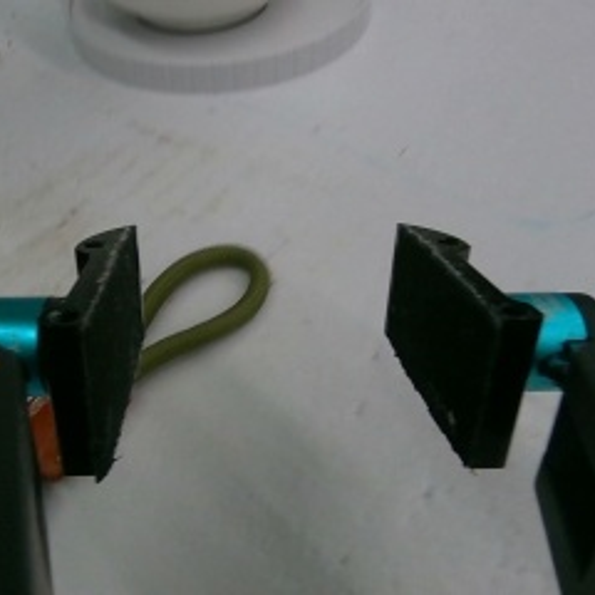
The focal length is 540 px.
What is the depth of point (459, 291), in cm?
8.4
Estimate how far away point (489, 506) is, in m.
0.14
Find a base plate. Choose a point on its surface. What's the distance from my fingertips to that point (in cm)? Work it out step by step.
Where the fingertips would meet: pixel (265, 328), depth ≈ 11.2 cm
Base plate: pixel (219, 58), depth ≈ 25.2 cm
Ahead = object depth - fingertip depth = 25.2 - 11.2 = 14.0 cm
Right of the fingertips ≈ -1.0 cm
Down from the fingertips ≈ -11.8 cm
Straight-line distance = √(ahead² + right² + down²) = √(14.0² + (-1.0)² + (-11.8)²) = 18.3 cm
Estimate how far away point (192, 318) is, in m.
0.18
